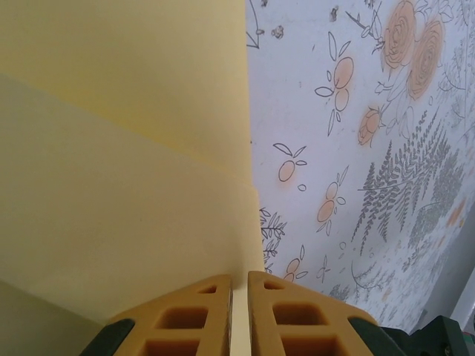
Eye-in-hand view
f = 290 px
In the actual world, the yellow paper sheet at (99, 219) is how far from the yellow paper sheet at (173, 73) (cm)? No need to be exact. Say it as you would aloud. Three centimetres.
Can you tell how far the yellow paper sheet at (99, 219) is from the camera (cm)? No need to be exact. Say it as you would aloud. Six centimetres.
